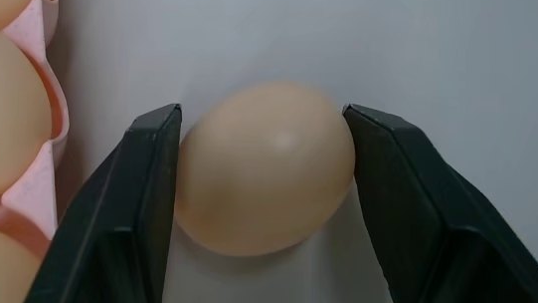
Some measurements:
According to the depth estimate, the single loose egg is 82 millimeters from the camera.
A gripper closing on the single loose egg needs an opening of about 40 millimeters.
